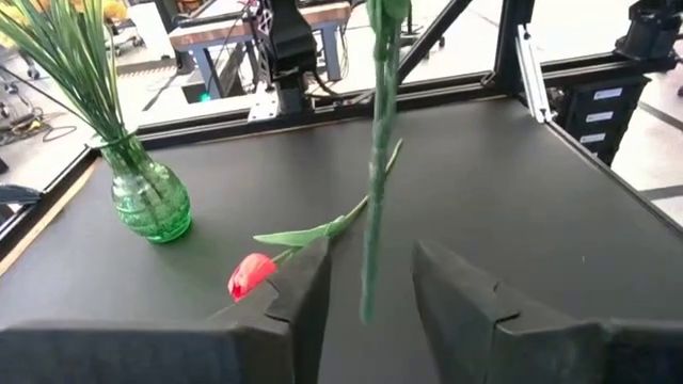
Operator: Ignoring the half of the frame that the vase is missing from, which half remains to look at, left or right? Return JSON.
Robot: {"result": "left"}
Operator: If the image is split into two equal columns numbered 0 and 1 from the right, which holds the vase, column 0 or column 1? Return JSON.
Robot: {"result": "column 1"}
